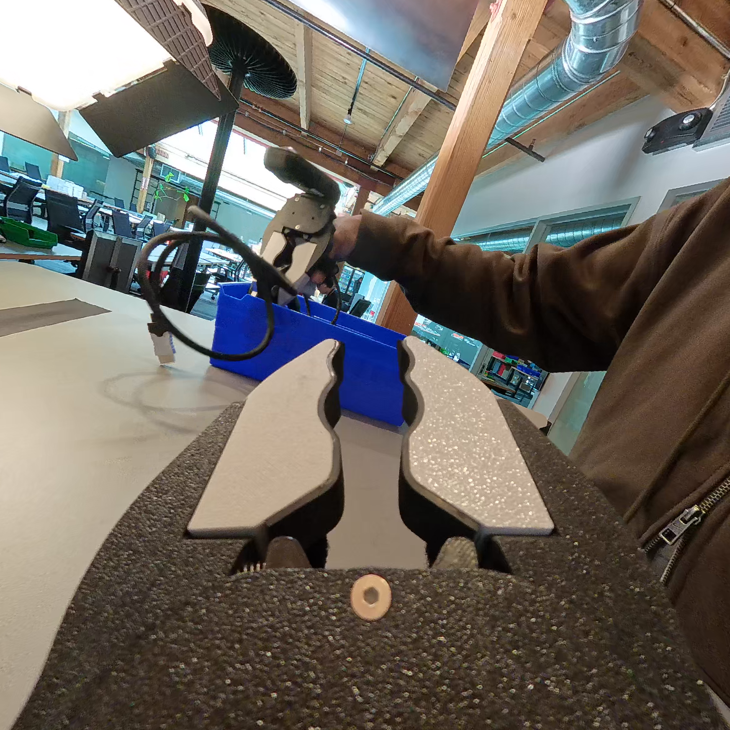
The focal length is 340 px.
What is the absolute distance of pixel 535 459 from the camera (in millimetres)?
75

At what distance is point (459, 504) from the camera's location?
2.60 inches

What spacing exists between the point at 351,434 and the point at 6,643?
0.288m

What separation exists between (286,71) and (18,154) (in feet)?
20.744

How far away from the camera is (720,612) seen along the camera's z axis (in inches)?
8.76

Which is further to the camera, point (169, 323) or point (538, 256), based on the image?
point (538, 256)

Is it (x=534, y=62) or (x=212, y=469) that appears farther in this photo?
(x=534, y=62)

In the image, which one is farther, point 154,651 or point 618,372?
point 618,372

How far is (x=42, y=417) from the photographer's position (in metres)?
0.237

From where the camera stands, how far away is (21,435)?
0.216 metres

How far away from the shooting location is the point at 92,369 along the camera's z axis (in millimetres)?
320

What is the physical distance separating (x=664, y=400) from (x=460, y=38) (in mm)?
2228

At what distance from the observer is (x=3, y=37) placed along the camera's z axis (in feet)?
1.295

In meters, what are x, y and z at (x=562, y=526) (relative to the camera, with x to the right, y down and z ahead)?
(0.037, 0.030, 0.062)

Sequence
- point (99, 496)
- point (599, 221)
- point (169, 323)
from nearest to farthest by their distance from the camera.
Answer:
point (99, 496) → point (169, 323) → point (599, 221)

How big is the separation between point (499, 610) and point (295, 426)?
0.057m

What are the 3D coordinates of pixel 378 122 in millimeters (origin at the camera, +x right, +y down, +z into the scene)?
(203, -3367, 4749)

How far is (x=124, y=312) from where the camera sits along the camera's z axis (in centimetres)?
50.4

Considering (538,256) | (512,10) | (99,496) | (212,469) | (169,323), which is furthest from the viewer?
(512,10)

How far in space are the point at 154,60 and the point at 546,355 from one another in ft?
2.223

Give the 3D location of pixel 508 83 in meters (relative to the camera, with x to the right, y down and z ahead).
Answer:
(0.696, -1.349, 1.626)

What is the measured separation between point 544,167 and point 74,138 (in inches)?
254.60

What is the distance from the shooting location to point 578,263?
0.437 metres
